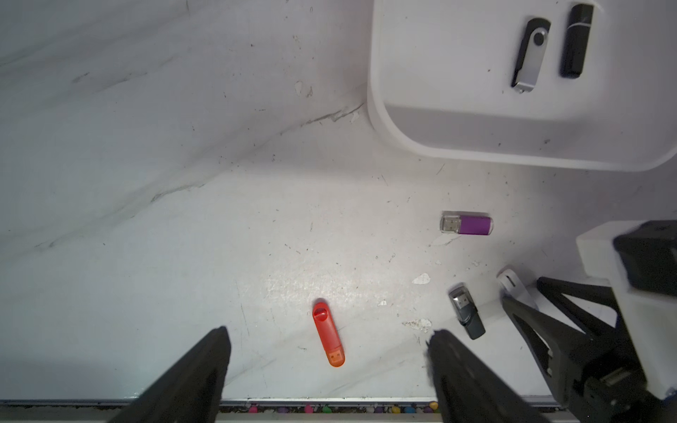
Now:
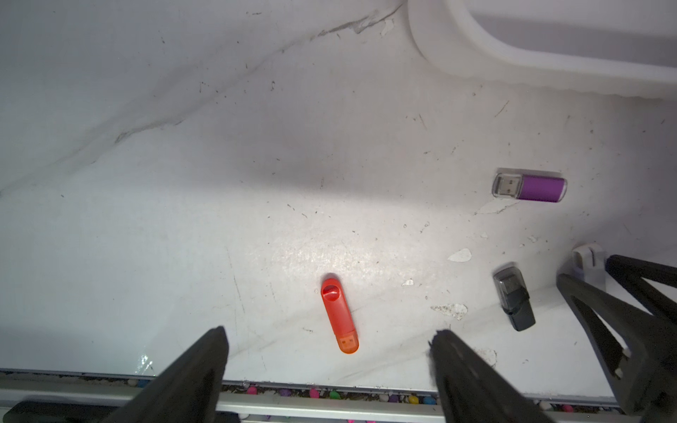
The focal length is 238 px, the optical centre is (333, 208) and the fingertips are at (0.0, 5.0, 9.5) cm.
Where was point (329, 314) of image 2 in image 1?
[320, 333]
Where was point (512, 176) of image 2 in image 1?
[452, 217]
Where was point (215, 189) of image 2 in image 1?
[228, 234]
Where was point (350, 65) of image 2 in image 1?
[330, 142]
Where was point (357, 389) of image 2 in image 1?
[346, 403]
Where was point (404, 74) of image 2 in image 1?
[368, 148]
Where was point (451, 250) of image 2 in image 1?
[414, 275]
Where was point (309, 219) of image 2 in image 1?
[302, 255]
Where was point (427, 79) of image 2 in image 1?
[385, 150]
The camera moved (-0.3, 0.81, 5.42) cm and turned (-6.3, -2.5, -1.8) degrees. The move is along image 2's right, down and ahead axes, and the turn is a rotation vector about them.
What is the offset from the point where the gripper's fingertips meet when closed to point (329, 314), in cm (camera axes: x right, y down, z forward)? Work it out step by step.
In image 1: (320, 333)
Lens distortion: small, but non-square pixels can throw off triangulation
Depth by eye ~ 19.1 cm
Right of the camera ~ -0.3 cm
Down from the camera ~ 8.0 cm
Offset = (right, down, depth) - fingertips = (-0.3, 8.0, 19.1) - (0.0, 5.0, 9.5) = (-0.3, 3.0, 9.6) cm
Is that point where the fingertips would close? no
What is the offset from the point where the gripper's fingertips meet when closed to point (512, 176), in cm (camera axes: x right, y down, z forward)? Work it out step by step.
In image 1: (452, 217)
Lens distortion: small
Without the rotation = (452, 217) rotated by (6.3, 2.5, 1.8) degrees = (465, 195)
Shift in x = 465 - 512 = -47 px
Pixels from centre = 465 - 333 = 132 px
Depth = (focal length * move right - pixels from centre * move ahead) / shift = (238 * (-0.3) - 132 * 5.42) / (-47) = (-71.4 - 715.44) / (-47) = -786.84 / (-47) = 16.7 cm
Right of the camera ~ 12.5 cm
Down from the camera ~ -2.1 cm
Offset = (right, down, depth) - fingertips = (12.5, -2.1, 16.7) - (0.0, 5.0, 9.5) = (12.5, -7.1, 7.2) cm
Is that point where the fingertips would close? no
